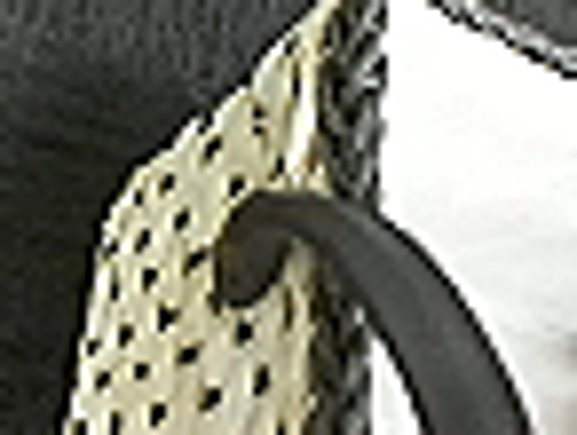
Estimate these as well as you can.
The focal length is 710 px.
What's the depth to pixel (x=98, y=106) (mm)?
454 millimetres
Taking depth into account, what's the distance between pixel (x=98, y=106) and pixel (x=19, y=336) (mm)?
150 millimetres
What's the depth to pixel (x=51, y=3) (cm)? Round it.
45 centimetres
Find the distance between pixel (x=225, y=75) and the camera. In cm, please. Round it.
51 centimetres
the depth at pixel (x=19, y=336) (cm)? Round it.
41 centimetres
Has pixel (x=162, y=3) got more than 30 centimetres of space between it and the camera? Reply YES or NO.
YES
